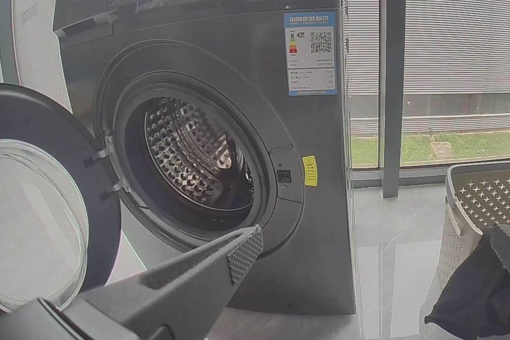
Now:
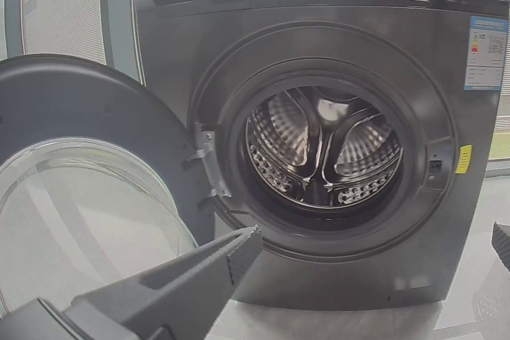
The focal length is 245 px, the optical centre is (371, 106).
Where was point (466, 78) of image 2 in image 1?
[290, 83]
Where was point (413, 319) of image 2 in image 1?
[319, 329]
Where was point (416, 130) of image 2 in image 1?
[255, 138]
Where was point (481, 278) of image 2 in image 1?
[405, 295]
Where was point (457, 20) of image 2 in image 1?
[268, 20]
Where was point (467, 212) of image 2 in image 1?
[337, 227]
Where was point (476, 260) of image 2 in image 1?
[406, 274]
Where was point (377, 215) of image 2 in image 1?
[244, 220]
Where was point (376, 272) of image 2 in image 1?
[264, 276]
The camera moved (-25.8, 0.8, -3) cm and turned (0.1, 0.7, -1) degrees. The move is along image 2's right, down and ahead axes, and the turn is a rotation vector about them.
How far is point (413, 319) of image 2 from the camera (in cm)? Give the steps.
In image 1: (319, 329)
Lens distortion: too large to triangulate
Depth ~ 51.2 cm
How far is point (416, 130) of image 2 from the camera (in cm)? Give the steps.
In image 1: (255, 138)
Lens distortion: too large to triangulate
Depth ~ 38.7 cm
